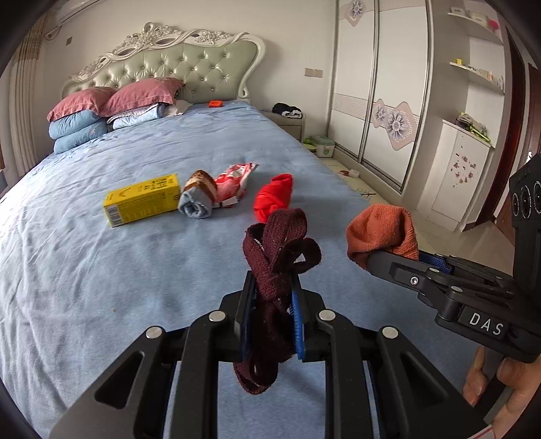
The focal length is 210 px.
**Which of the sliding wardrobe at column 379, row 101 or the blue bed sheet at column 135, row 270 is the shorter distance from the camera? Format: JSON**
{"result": "blue bed sheet"}

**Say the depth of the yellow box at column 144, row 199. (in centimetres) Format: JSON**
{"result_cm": 25.2}

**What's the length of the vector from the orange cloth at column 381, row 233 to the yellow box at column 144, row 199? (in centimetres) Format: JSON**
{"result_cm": 28.2}

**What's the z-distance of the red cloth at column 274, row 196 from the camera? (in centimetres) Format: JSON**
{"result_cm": 24.3}

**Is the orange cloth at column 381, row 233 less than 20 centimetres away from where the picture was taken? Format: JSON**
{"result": true}

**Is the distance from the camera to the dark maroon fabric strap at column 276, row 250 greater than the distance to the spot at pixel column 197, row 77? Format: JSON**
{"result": false}

